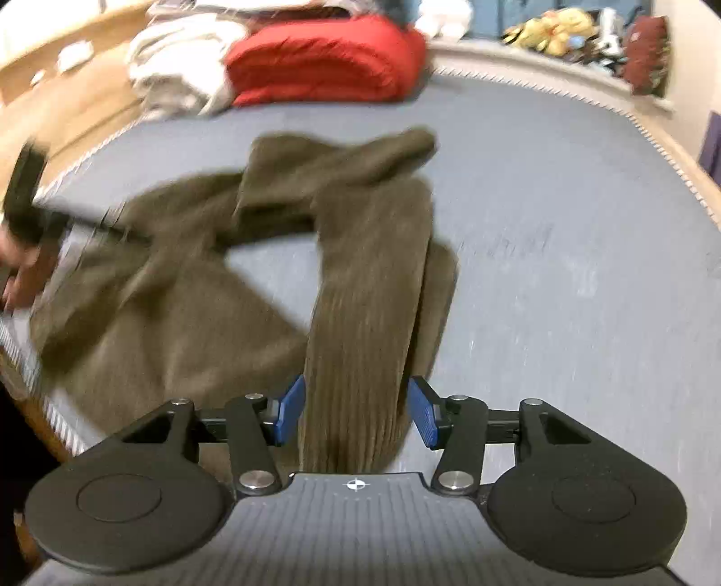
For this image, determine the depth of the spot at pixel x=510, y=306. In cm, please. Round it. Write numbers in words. thirty-four centimetres
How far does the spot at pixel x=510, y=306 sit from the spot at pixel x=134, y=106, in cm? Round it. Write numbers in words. one hundred sixty-five centimetres
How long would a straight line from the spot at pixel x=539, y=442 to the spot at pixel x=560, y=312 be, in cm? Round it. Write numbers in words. thirty-two centimetres
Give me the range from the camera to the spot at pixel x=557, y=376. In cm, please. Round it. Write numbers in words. twenty-nine centimetres
